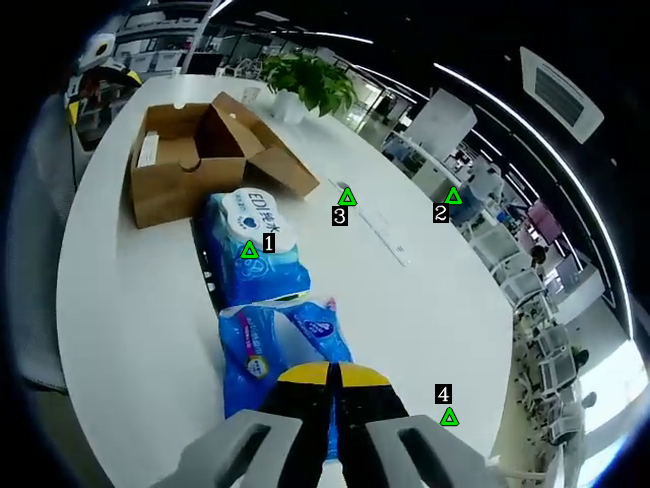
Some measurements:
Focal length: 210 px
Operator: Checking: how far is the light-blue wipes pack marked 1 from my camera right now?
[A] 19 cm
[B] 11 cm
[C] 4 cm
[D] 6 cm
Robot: [A]
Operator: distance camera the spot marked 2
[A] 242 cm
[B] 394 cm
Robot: [A]
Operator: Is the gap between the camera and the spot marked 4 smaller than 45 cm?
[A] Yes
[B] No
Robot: [A]
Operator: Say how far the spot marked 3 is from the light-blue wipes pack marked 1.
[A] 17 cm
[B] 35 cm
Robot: [B]
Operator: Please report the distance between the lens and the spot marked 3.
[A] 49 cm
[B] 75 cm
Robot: [A]
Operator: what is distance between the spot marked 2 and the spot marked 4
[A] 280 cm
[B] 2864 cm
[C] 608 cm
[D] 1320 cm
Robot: [A]
